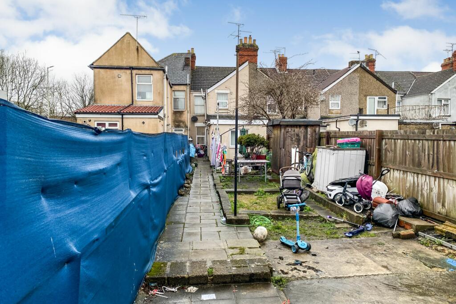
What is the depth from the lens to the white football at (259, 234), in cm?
579.3
